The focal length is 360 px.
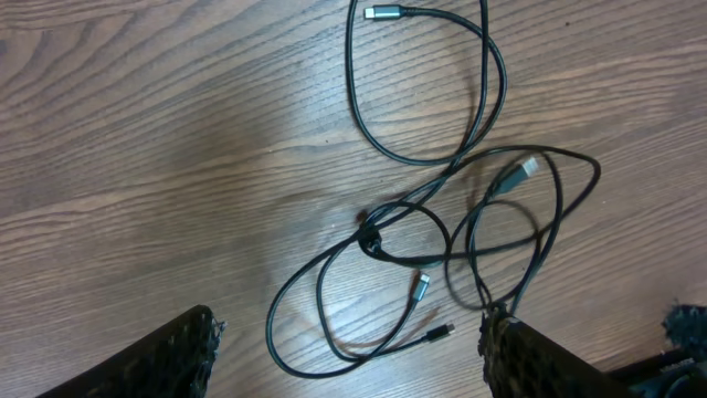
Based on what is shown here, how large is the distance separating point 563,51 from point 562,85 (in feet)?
0.099

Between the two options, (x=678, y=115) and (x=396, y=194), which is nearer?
(x=396, y=194)

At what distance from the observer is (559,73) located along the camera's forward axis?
1.086 feet

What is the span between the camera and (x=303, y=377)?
1.205ft

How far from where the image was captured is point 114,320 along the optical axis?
31.8 centimetres

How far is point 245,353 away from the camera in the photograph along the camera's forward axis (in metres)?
0.349

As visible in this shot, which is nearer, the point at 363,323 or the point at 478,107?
the point at 478,107

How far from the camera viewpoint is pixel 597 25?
32.6cm

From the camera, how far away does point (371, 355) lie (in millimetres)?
373

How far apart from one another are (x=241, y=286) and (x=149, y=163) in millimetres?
133

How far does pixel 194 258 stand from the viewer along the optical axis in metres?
0.316

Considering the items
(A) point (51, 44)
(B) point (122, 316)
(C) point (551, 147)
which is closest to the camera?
(A) point (51, 44)

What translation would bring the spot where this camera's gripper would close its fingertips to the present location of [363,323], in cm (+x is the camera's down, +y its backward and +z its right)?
(9.2, -26.8, 1.0)

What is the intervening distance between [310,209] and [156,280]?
0.493 ft

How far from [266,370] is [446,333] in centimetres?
19.0

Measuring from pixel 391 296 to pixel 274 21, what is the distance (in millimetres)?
270

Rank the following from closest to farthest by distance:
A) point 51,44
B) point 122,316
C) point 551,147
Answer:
1. point 51,44
2. point 122,316
3. point 551,147

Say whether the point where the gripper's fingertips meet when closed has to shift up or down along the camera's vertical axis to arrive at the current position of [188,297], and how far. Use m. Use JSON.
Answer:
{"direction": "down", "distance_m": 0.056}

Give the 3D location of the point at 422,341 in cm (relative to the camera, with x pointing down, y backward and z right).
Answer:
(15.0, -38.0, 7.2)

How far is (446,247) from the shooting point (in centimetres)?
35.7

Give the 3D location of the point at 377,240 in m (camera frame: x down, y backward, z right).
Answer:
(0.039, -0.340, 0.021)

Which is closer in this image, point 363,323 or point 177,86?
point 177,86

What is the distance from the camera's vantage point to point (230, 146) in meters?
0.298

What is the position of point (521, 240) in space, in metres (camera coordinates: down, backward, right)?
(0.042, -0.371, 0.173)

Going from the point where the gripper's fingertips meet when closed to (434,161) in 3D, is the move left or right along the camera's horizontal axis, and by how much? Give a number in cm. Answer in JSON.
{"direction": "right", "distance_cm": 7.4}

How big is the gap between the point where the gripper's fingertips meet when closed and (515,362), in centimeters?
4.0

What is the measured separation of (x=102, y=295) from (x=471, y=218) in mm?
344
